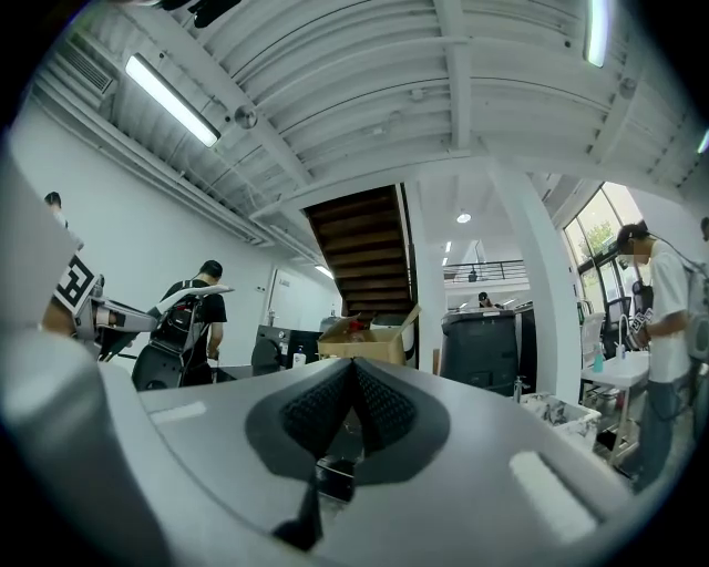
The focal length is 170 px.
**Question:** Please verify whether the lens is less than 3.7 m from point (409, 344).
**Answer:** yes

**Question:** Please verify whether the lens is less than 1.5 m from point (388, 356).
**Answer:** yes

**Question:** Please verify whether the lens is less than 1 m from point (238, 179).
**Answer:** no

